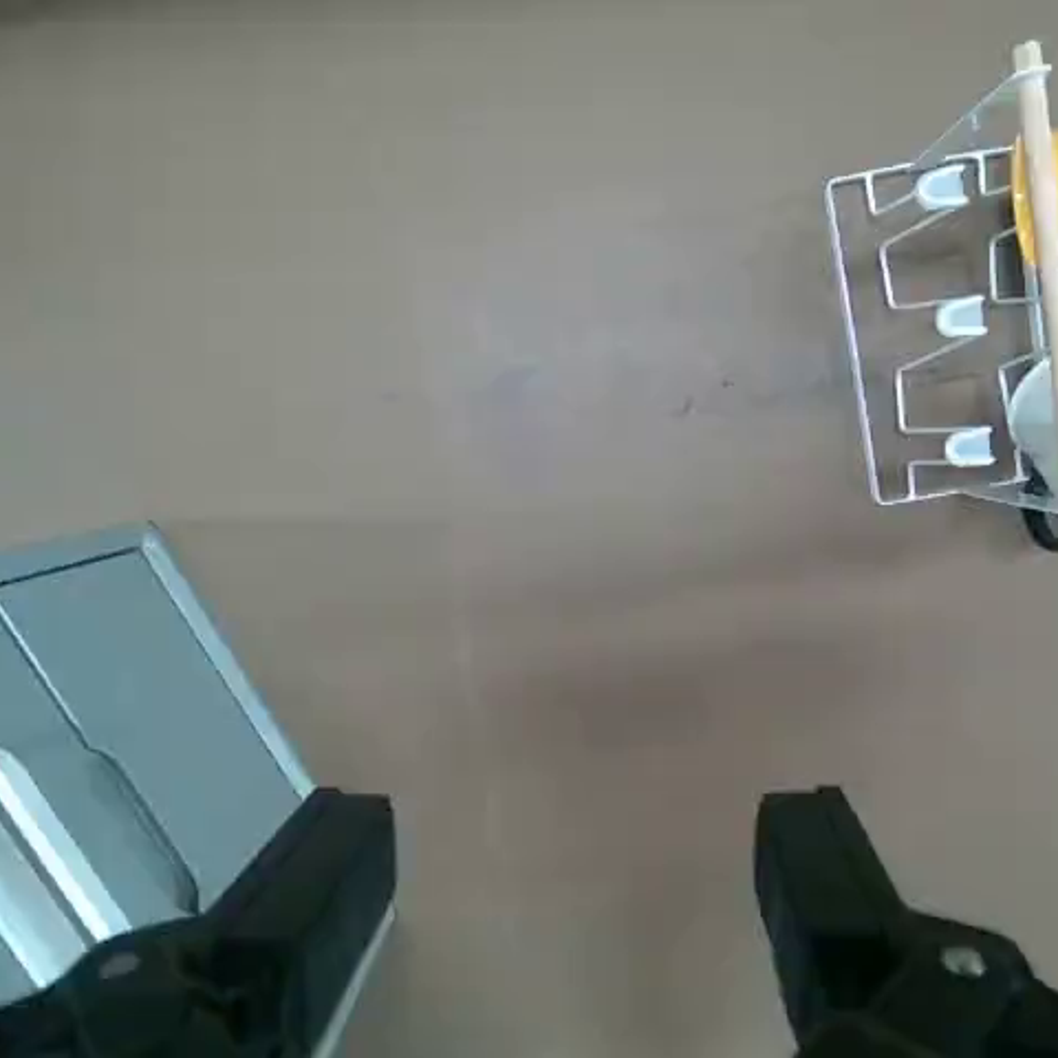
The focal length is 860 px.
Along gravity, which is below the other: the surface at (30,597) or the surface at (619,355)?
The surface at (619,355)
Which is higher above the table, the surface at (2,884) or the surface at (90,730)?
The surface at (2,884)
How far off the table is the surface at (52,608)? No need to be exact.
127 millimetres
